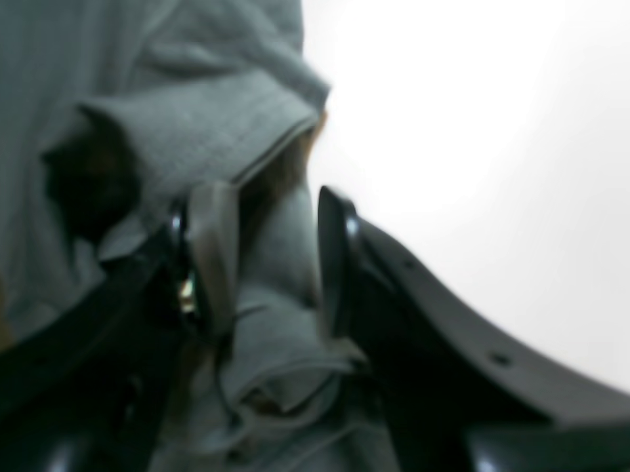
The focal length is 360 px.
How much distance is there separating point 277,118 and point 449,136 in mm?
78

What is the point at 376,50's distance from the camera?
0.17 m

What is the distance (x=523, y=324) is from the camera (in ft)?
0.51

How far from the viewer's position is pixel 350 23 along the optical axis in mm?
173

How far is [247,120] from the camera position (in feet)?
0.45

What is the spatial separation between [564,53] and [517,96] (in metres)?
0.03

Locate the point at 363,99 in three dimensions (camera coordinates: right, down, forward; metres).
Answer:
(0.022, -0.063, 0.170)

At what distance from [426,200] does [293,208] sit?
6.0 cm

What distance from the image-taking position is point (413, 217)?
16.5cm

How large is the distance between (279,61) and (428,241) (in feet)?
0.32

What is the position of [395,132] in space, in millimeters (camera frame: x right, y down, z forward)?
(36, -47, 168)

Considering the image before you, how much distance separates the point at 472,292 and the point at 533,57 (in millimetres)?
103

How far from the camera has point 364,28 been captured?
172 mm

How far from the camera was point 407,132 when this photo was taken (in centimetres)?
16.7

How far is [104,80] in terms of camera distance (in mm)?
157

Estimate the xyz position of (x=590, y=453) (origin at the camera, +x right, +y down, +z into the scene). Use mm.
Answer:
(29, 23, 41)

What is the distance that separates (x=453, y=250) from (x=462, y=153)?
0.139 feet

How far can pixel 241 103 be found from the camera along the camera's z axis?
0.460ft
